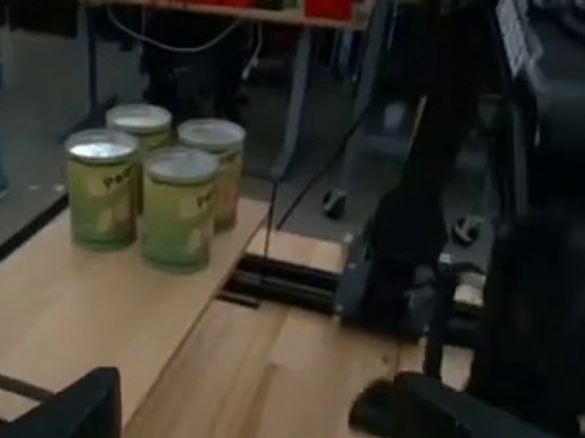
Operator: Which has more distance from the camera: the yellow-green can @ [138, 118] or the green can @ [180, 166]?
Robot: Farther: the yellow-green can
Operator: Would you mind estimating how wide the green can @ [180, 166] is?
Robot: Roughly 6.0cm.
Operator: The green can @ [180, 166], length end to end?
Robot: Approximately 11.2cm.
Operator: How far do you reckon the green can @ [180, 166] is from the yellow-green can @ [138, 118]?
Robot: About 12.3cm apart.
